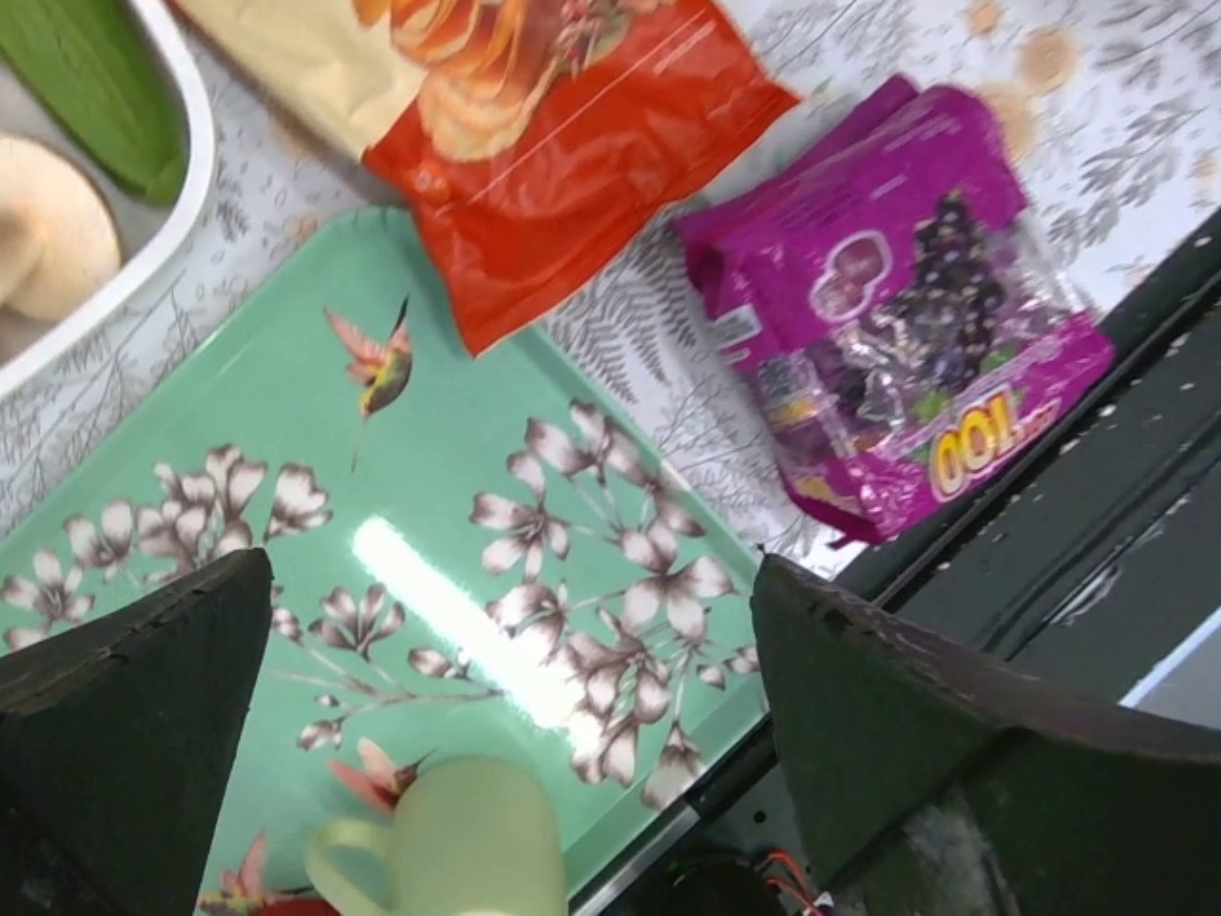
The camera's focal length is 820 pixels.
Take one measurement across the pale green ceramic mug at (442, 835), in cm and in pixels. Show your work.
Actual size ≈ 11.2 cm
Edge pixels: (313, 835), (558, 835)
Size in the image = 558 - 313 = 245 px
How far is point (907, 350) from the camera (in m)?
0.32
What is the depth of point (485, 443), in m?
0.39
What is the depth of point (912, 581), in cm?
41.5
